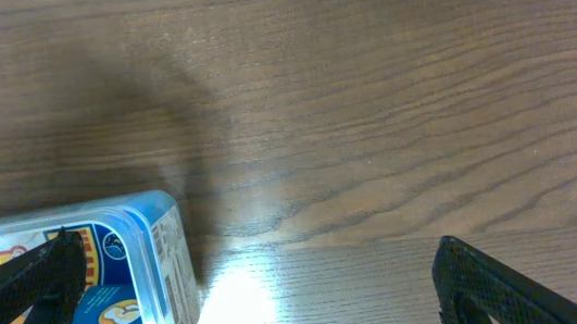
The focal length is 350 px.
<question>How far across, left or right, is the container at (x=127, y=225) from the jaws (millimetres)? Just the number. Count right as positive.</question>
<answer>-71</answer>
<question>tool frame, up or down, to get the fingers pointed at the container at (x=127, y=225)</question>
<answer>down</answer>
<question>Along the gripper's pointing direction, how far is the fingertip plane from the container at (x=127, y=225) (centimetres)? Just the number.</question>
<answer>7.9</answer>
